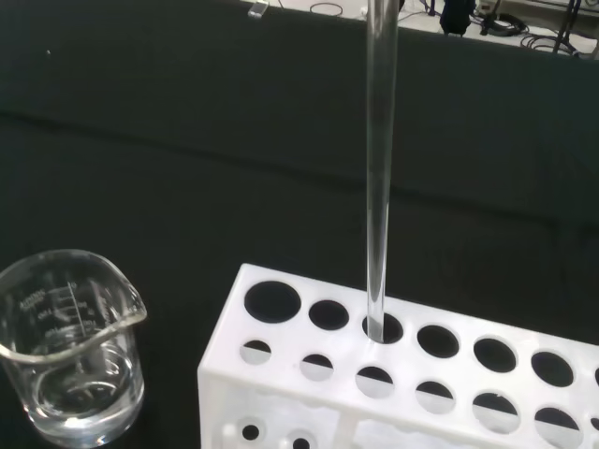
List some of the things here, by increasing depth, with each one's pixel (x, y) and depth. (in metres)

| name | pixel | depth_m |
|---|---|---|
| white plastic test tube rack | [289, 361] | 0.275 |
| clear glass beaker | [67, 348] | 0.338 |
| black cable | [532, 41] | 2.449 |
| black cable | [489, 23] | 2.516 |

